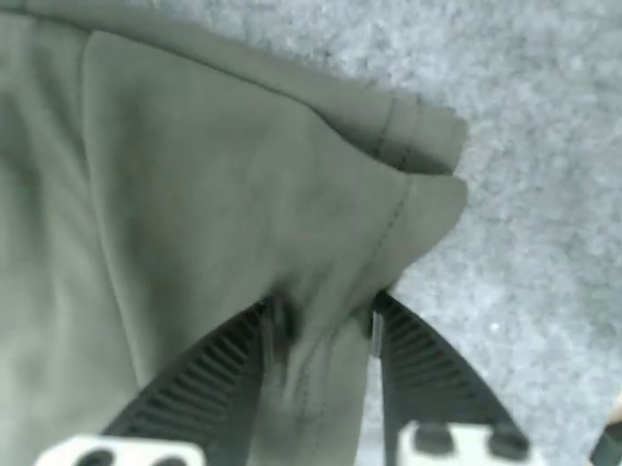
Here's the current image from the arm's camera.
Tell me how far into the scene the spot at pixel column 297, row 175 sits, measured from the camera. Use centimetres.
10.6 centimetres
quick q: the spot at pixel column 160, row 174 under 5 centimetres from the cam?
no
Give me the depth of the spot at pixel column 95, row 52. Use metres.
0.102 metres
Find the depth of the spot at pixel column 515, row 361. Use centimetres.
12.7 centimetres
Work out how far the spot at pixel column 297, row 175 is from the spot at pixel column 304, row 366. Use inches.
2.1 inches
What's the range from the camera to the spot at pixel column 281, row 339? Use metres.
0.120 metres
